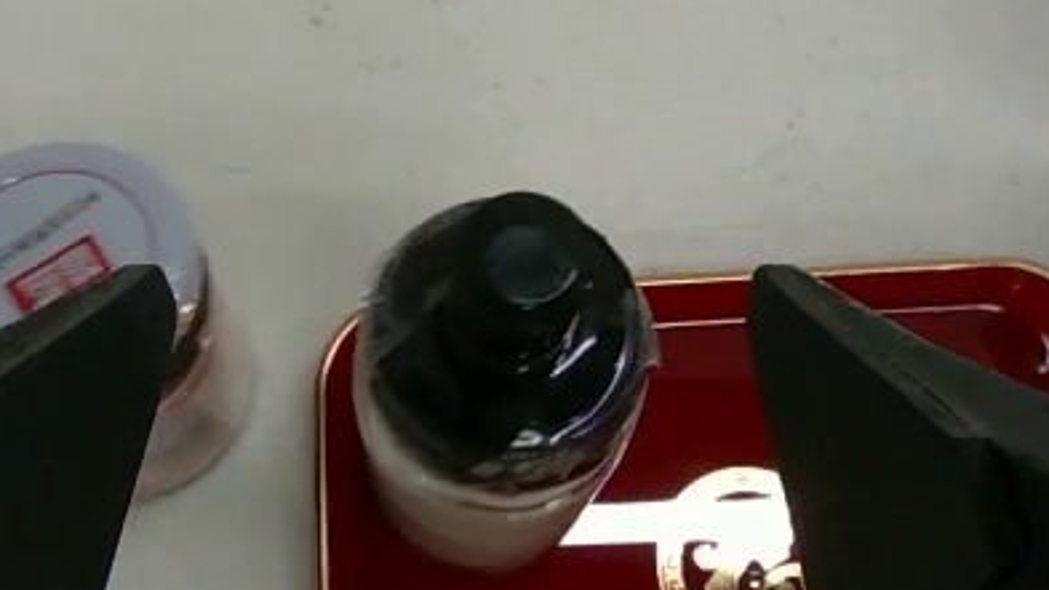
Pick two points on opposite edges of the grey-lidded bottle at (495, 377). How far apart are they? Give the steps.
Actual span ≈ 5.6 cm
Opposite edges: (360, 333), (634, 424)
Apparent span = √((634 - 360)² + (424 - 333)²) = 289 px
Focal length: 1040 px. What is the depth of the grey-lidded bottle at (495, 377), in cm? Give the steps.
Distance = focal length · actual span / apparent span = 1040 · 5.6 / 289 = 20.2 cm
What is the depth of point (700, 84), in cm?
37.0
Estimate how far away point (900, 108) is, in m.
0.371
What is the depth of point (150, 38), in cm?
36.4
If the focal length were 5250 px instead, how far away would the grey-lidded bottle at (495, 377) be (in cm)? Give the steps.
Distance = focal length · actual span / apparent span = 5250 · 5.6 / 289 = 101.7 cm
